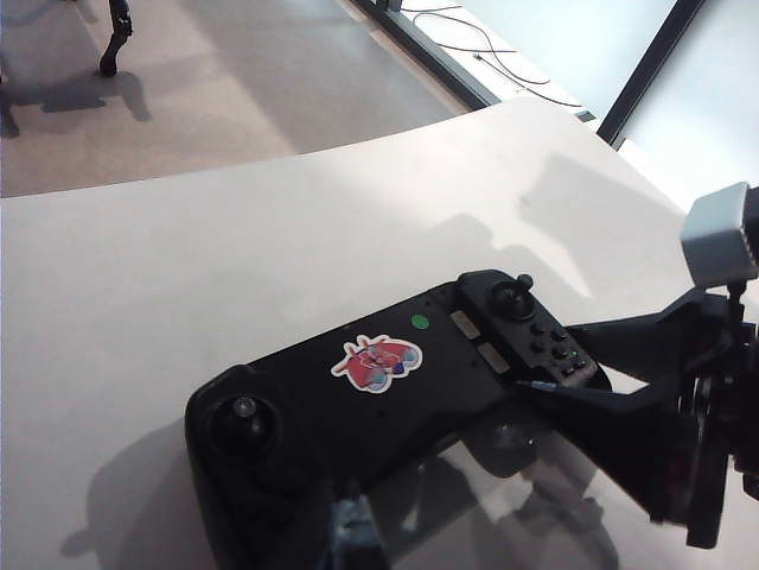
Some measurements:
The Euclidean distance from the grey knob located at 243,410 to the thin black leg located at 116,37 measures 150.6 centimeters.
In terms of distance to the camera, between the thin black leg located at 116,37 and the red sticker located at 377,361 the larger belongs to the thin black leg.
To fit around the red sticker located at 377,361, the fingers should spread 3.8 centimeters.
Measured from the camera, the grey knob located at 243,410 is 24.3 centimeters away.
